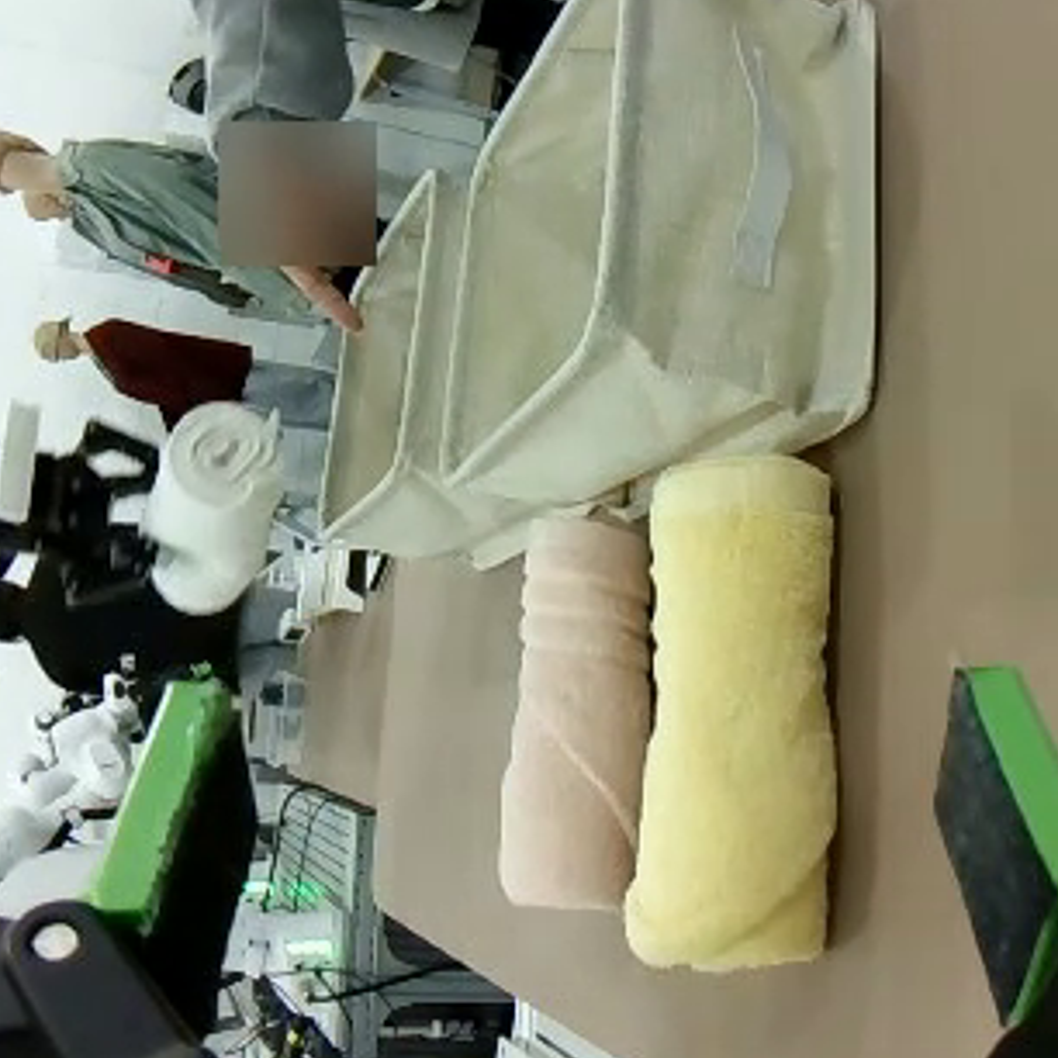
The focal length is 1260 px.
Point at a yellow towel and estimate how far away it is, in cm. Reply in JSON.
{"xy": [741, 769], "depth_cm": 47.8}
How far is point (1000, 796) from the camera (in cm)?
11.4
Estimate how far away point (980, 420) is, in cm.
46.2
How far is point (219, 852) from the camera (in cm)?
11.9
